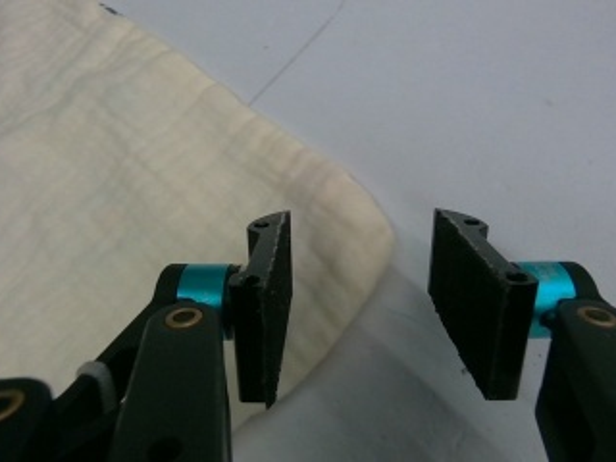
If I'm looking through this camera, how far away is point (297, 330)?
0.11 meters
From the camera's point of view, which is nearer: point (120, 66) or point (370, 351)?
point (370, 351)
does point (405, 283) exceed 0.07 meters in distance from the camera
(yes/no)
yes
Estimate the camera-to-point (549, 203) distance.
0.11 meters
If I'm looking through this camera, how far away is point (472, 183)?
0.12 meters
